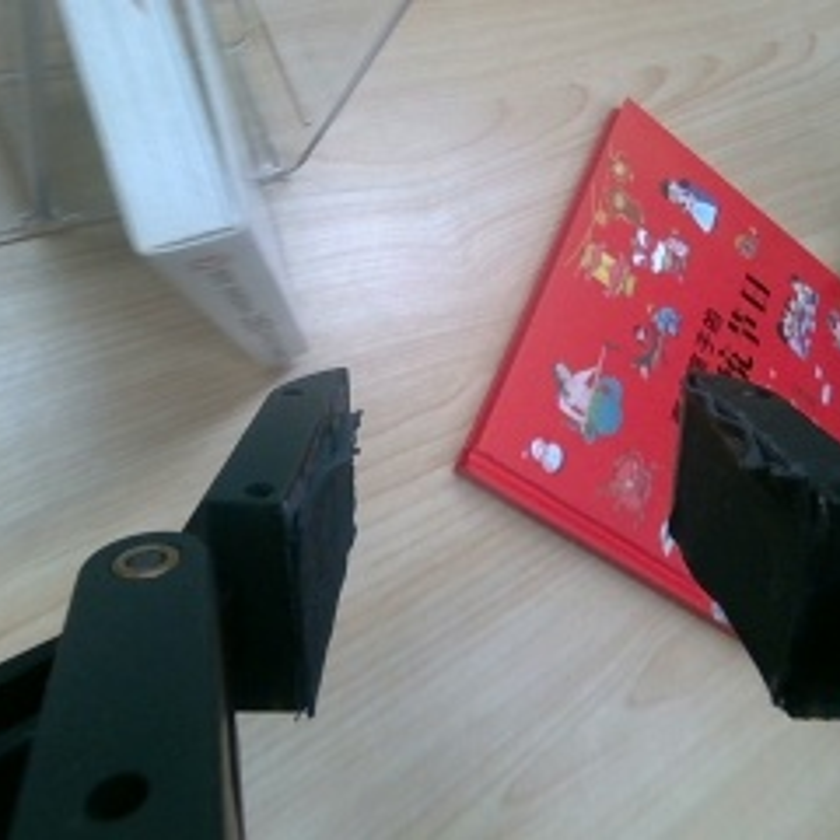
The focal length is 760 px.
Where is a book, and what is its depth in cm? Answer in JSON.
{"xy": [145, 43], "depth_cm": 10.7}
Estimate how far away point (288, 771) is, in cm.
22.1
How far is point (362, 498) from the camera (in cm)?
24.4
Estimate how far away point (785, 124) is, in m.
0.371
